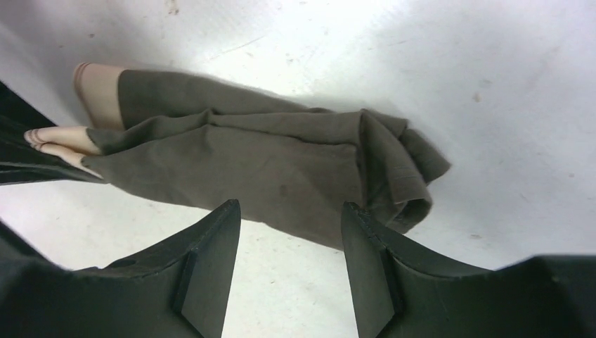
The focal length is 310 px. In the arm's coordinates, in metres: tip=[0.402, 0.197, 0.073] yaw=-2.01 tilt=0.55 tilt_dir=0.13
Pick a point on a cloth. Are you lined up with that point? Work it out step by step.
Cloth: at (218, 142)
Spot straight below the gripper: (312, 172)
Error right in the picture: about -0.065 m
Error up in the picture: about 0.013 m
Picture right, in the arm's axes = (cos(yaw), sin(yaw)) = (cos(-2.01), sin(-2.01)) = (-0.425, -0.905)
Picture up, in the arm's axes = (-sin(yaw), cos(yaw)) = (0.905, -0.425)
Move = error right * picture right + error up * picture up = -0.065 * (-0.425, -0.905) + 0.013 * (0.905, -0.425) = (0.039, 0.053) m
Target = tip + move = (0.402, 0.197) + (0.039, 0.053) = (0.441, 0.250) m
Length of the move = sqrt(0.039^2 + 0.053^2) = 0.066 m
Lined up (within 0.02 m)? 0.066 >= 0.02, so no
